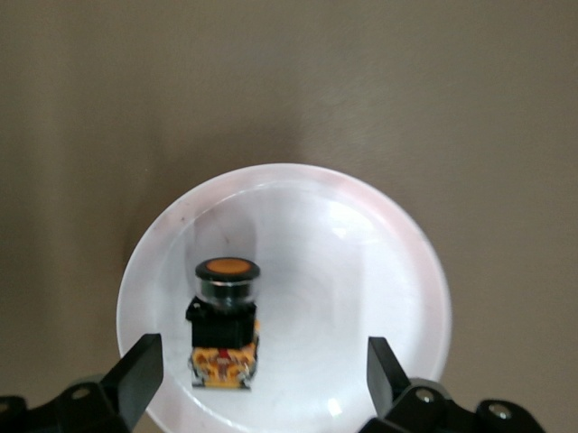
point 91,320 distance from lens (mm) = 206
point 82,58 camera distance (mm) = 183
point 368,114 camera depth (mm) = 193
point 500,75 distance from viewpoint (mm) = 192
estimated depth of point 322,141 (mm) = 194
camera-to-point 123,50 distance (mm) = 183
